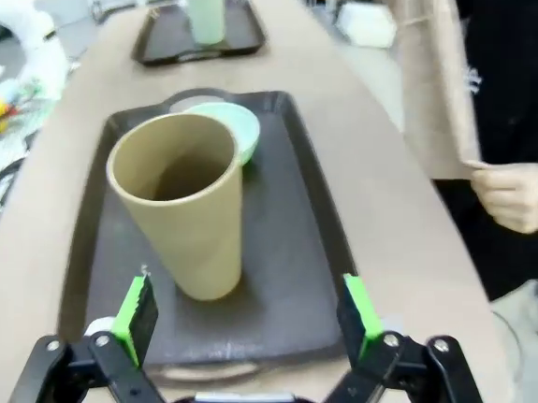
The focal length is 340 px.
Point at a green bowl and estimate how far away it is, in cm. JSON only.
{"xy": [243, 122], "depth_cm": 40.9}
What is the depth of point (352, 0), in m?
2.504
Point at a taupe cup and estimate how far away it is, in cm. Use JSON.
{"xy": [175, 173], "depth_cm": 27.7}
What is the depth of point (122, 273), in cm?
33.1
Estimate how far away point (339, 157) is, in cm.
43.4
